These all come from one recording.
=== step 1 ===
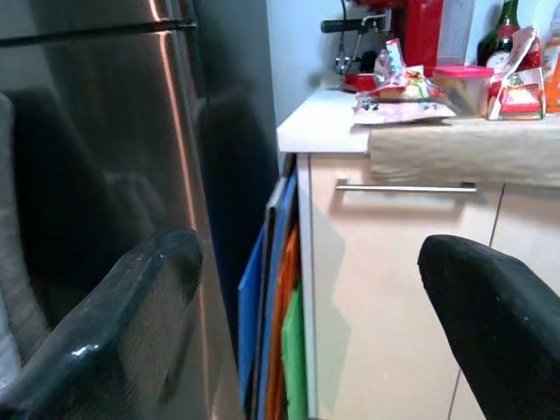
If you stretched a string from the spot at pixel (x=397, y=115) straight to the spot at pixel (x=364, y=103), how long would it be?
~6.3cm

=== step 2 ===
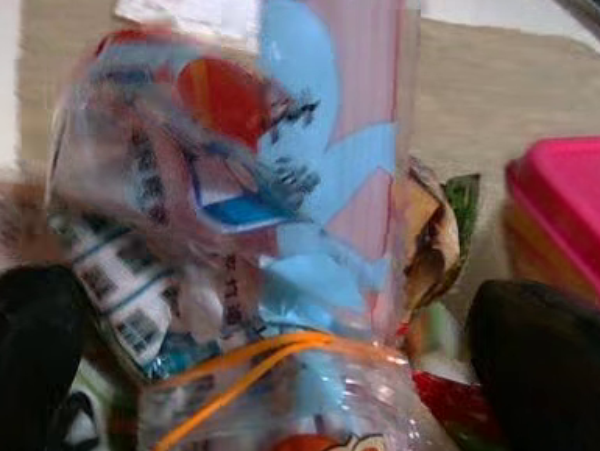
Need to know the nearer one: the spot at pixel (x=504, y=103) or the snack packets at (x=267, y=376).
the snack packets at (x=267, y=376)

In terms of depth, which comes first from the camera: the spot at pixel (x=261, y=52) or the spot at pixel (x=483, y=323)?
the spot at pixel (x=261, y=52)

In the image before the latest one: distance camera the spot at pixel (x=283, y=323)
~67.9cm

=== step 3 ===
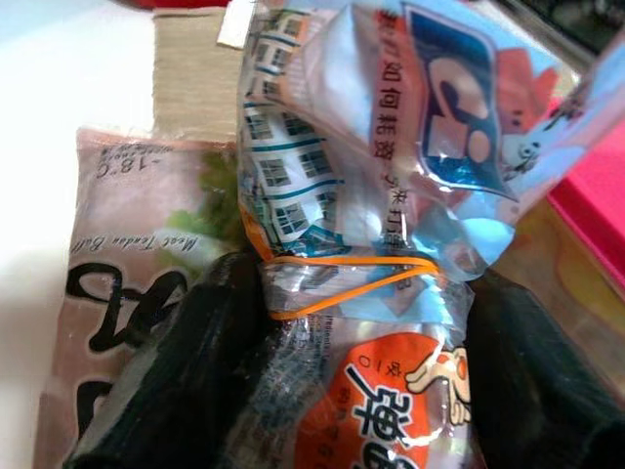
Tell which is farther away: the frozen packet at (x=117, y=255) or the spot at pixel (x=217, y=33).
the spot at pixel (x=217, y=33)

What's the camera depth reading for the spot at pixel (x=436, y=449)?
~6.4cm

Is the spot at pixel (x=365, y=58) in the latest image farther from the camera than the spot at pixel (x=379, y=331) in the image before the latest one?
no

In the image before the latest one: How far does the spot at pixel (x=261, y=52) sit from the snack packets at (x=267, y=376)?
~4.0cm

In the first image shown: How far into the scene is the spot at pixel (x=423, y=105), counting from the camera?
~51.8cm

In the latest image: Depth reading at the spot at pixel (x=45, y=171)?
~15.9cm

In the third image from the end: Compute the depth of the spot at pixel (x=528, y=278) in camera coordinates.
~6.9cm

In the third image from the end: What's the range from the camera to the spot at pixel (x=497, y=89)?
~50.4cm

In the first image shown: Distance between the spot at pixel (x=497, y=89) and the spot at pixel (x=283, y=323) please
~52.3cm

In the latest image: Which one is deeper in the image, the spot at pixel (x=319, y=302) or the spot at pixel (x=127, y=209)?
the spot at pixel (x=127, y=209)

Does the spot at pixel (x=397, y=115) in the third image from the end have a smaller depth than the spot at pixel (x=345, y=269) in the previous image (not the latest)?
no

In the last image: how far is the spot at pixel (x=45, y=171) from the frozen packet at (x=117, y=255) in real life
~8.7cm

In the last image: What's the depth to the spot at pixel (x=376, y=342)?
~6.9cm

